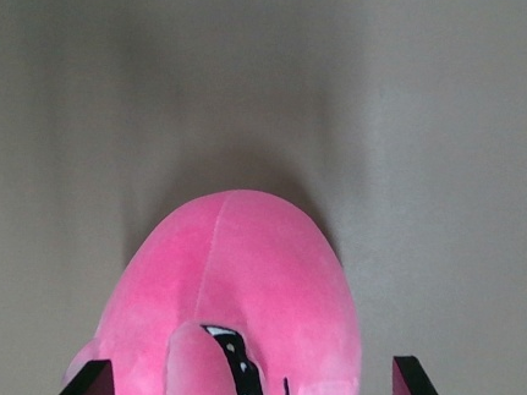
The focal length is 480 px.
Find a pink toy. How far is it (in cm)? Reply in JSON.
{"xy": [226, 333], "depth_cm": 19.8}
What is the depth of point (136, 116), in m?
0.34
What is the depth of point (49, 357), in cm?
37.0
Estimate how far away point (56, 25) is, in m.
0.34
